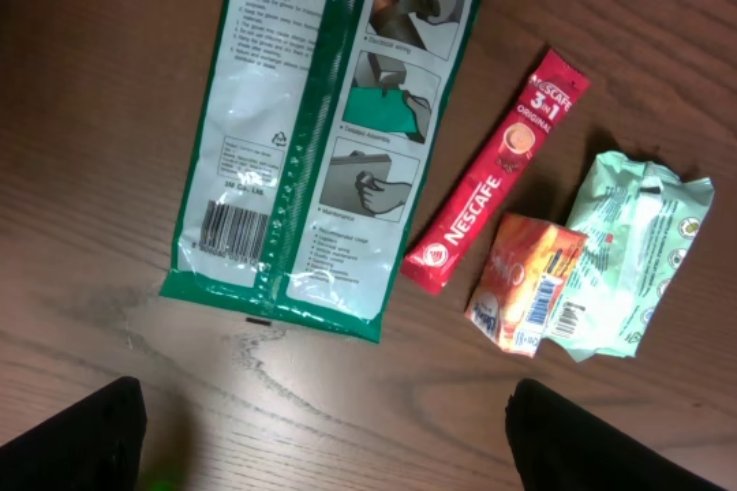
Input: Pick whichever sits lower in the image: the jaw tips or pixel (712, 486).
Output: Pixel (712, 486) is lower in the image.
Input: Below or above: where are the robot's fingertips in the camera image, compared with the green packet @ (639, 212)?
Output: In the camera image, the robot's fingertips are below the green packet @ (639, 212).
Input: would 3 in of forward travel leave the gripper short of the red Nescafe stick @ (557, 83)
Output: Yep
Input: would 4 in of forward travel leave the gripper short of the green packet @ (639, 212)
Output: Yep
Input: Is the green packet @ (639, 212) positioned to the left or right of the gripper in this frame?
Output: Easy: right.
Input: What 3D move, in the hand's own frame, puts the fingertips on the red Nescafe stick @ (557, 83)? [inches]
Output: Move 5.4 in right, 1.7 in up and 7.9 in forward.
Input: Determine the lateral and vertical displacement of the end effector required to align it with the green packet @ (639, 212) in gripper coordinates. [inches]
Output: Aligning the claw with the green packet @ (639, 212) in the gripper's frame takes 7.4 in right and 1.0 in down.
